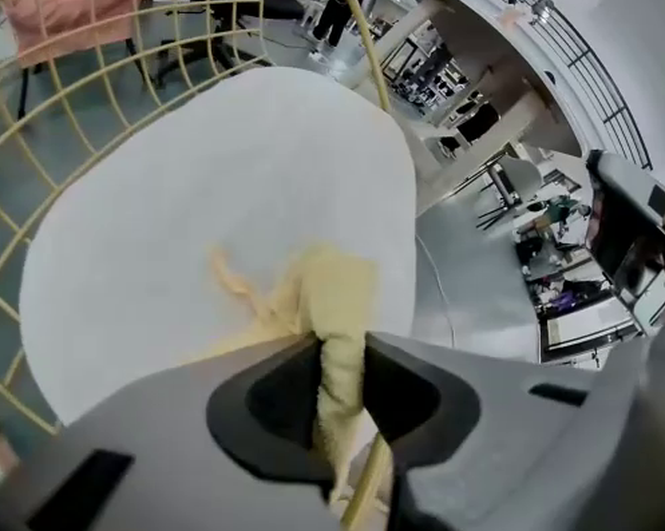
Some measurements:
distance camera the spot at (x=268, y=157)

16.7 cm

Which is at a greater distance from the camera, the spot at (x=181, y=149) or the spot at (x=193, y=79)?

The spot at (x=193, y=79)

The spot at (x=276, y=107) and the spot at (x=193, y=79): distance?

105.1 cm

Pick the nearer of the spot at (x=276, y=107) and the spot at (x=380, y=137).

The spot at (x=276, y=107)

quick check: the spot at (x=167, y=149) or the spot at (x=406, y=104) closer to cam?

The spot at (x=167, y=149)

The spot at (x=181, y=149) to the spot at (x=406, y=104), how far?

331.8 cm

